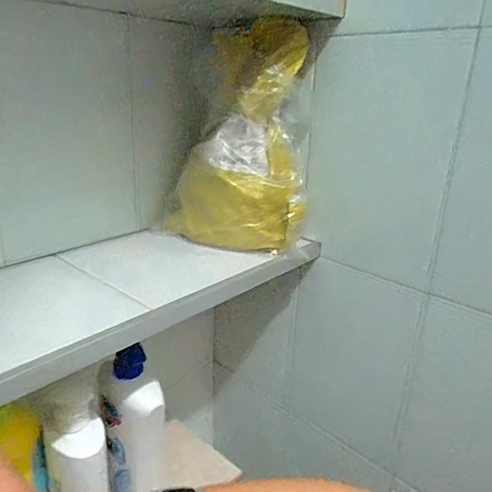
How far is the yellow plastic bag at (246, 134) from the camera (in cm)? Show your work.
Edge pixels: (289, 18), (225, 249)
True size ≈ 32.1 cm
Size in pixels = √((289 − 225)² + (249 − 18)²) = 240 px
Focal length ≈ 440 px
Depth = focal length × true size ÷ size in pixels = 440 × 32.1 ÷ 240 = 58.9 cm
